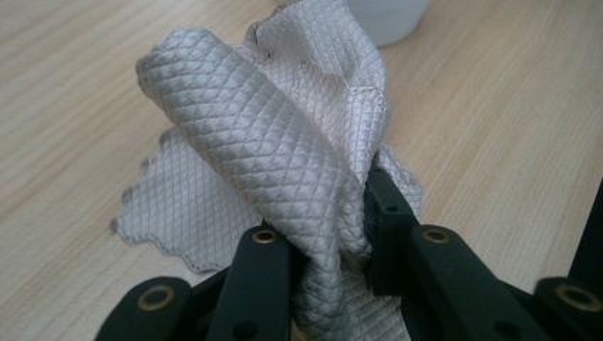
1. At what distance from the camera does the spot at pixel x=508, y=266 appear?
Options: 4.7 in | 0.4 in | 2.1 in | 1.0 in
4.7 in
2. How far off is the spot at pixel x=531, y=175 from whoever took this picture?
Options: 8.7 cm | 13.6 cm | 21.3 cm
13.6 cm
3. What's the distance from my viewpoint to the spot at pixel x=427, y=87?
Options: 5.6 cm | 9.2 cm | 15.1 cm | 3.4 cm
15.1 cm
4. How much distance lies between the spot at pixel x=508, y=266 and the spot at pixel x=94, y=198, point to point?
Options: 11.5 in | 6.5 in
6.5 in
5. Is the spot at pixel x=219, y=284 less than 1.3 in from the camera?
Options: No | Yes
No
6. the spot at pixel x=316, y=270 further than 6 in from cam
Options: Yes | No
No
